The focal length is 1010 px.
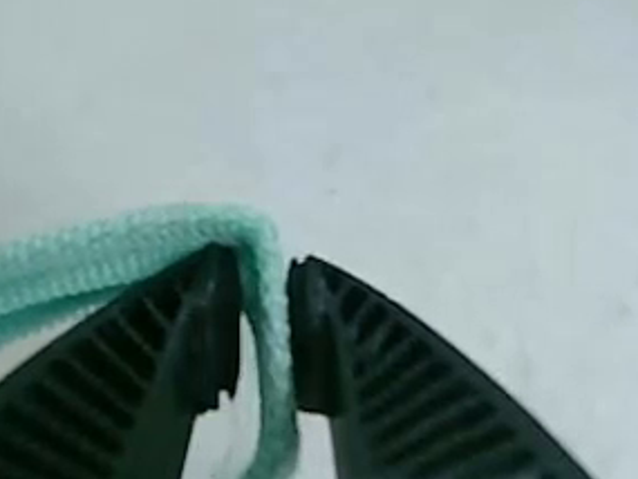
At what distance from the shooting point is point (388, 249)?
0.305 metres

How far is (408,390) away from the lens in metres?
0.109

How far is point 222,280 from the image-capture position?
0.136 meters

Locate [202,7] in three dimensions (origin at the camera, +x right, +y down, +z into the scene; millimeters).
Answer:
(-38, -75, 324)

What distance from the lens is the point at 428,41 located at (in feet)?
1.076

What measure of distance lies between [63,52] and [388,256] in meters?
0.120

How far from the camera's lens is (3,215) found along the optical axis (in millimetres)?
296

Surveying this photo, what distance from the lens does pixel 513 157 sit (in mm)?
319

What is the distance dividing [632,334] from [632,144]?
6.2 cm

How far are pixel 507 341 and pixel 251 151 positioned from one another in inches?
3.76

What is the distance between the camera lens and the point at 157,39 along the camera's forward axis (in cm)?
31.8

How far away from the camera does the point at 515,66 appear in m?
0.329

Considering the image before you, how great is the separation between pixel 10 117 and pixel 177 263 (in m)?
0.184

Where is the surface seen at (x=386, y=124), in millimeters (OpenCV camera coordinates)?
(21, -36, 318)

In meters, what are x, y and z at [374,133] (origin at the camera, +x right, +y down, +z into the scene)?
(0.018, -0.034, 0.316)

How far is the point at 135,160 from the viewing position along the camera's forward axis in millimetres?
305

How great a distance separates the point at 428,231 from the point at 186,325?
191 mm

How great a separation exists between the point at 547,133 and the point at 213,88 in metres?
0.108
